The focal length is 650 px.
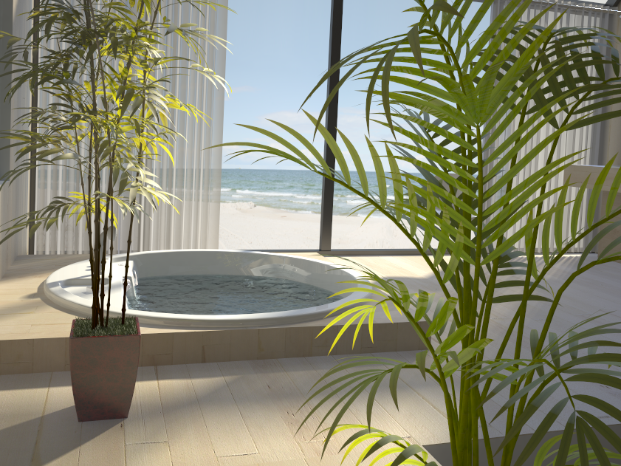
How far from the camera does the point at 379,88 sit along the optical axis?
15187 millimetres

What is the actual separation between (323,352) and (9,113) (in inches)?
80.1

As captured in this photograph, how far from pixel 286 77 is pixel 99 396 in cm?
1355

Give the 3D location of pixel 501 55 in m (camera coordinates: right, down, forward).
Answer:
(0.29, -0.27, 0.96)

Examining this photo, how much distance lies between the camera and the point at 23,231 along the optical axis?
4.03m

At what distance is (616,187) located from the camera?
1104 mm

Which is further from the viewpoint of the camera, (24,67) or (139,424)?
(24,67)

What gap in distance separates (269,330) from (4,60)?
6.54 feet

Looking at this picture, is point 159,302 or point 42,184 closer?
point 159,302

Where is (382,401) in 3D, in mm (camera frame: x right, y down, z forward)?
(247, 570, 2274)

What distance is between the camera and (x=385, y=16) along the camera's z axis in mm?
14944

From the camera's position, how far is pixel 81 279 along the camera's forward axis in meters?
3.18

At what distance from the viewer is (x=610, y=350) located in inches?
116

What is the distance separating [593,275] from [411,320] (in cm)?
407

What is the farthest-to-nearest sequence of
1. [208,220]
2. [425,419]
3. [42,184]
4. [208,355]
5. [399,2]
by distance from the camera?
[399,2] > [208,220] > [42,184] > [208,355] > [425,419]

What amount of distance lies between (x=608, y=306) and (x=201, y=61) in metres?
2.99

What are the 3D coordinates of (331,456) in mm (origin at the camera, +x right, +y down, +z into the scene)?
(60, 619, 1878)

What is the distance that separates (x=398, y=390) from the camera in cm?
238

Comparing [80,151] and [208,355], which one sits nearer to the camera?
[208,355]

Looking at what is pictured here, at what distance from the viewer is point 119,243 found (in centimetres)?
446

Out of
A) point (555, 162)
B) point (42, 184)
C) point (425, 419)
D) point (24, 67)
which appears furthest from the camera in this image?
point (42, 184)

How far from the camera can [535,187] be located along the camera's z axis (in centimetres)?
100

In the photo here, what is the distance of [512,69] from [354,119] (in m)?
14.5
